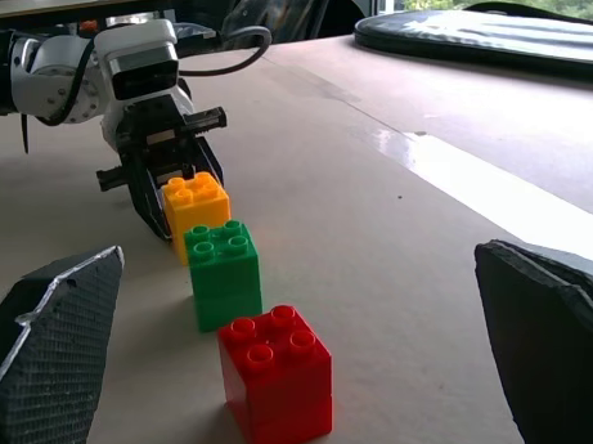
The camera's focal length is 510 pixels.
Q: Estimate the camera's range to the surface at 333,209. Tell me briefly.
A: The depth of the surface at 333,209 is 33.3 cm.
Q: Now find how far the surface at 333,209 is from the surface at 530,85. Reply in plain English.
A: Straight-line distance, the surface at 530,85 to the surface at 333,209: 34.6 cm.
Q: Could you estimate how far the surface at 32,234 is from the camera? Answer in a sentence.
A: Relative to the camera, the surface at 32,234 sits at a depth of 31.9 cm.
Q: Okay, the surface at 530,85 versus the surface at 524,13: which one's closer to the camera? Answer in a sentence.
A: Comparing how far the surface at 530,85 and the surface at 524,13 are from the camera, the nearer is the surface at 530,85.
